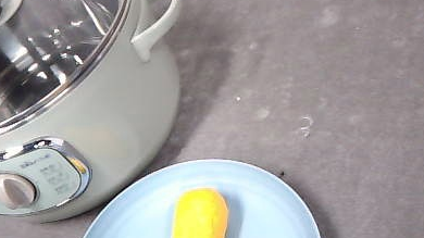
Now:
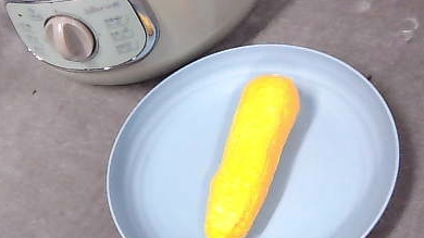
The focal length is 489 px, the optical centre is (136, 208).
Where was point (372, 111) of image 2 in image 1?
[290, 204]
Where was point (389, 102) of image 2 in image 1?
[303, 193]
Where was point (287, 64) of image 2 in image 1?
[210, 175]
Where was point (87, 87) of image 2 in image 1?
[37, 225]
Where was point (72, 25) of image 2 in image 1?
[11, 179]
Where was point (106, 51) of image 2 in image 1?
[46, 195]
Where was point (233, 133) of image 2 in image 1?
out of view
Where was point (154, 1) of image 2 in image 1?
[82, 146]
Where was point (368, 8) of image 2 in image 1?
[267, 114]
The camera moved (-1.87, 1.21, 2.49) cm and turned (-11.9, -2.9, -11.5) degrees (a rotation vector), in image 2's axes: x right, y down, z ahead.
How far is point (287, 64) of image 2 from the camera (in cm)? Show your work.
In image 1: (210, 175)
Lens distortion: small
Without the rotation = (210, 175) rotated by (11.9, 2.9, 11.5) degrees = (254, 89)
Parallax in x = 254 - 287 = -33 px
Pixels from centre = 254 - 136 = 118 px
Depth = (focal length * move right - pixels from centre * move ahead) / parallax = (489 * (-1.87) - 118 * 2.49) / (-33) = (-914.43 - 293.82) / (-33) = -1208.25 / (-33) = 36.6 cm
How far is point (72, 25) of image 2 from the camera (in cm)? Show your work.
In image 1: (11, 179)
Lens distortion: small
Without the rotation = (11, 179) rotated by (11.9, 2.9, 11.5) degrees = (51, 53)
Parallax in y = 53 - 25 = 28 px
Pixels from centre = 53 - 208 = -155 px
Depth = (focal length * move down - pixels from centre * move ahead) / parallax = (489 * 1.21 - (-155) * 2.49) / 28 = (591.69 - (-385.95)) / 28 = 977.64 / 28 = 34.9 cm
